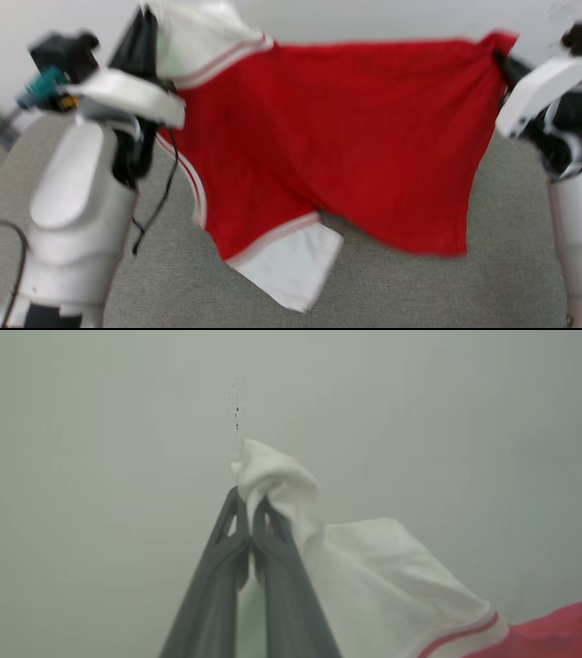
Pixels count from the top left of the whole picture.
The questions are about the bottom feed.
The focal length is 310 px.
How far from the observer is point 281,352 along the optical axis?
44.4 centimetres

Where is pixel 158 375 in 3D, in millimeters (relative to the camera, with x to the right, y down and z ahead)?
(-183, -164, 405)

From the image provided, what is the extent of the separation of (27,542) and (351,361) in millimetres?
520

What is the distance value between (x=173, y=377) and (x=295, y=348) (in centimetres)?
18.2

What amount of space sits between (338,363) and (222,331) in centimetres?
17.8

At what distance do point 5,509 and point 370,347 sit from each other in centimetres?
56.0

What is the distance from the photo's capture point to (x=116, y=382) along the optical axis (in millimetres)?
392

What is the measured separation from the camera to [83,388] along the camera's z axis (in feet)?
1.253

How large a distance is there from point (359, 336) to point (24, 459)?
0.502m

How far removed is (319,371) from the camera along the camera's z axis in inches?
18.17

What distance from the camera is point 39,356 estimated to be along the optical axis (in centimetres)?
36.6

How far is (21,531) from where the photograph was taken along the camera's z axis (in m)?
0.376

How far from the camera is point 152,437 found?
0.411m

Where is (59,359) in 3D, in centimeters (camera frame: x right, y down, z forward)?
(-30.7, -17.6, 37.2)

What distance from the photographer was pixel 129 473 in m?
0.407

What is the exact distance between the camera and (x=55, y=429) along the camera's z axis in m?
0.377

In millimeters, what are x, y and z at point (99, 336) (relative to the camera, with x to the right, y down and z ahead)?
(-258, -211, 382)
